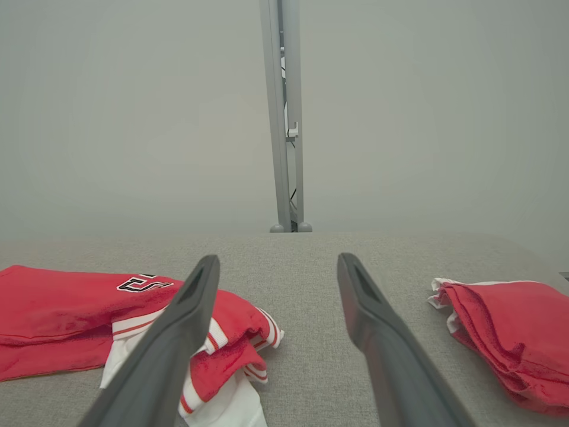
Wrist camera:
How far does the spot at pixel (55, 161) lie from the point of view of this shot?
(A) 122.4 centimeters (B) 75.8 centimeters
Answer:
B
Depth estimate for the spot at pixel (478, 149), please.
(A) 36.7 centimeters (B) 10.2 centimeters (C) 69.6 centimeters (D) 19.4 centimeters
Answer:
C
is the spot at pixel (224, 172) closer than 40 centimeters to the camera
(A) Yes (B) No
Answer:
B
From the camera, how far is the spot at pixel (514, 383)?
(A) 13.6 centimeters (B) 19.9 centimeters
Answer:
B
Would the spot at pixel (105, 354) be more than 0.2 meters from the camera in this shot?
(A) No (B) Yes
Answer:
B
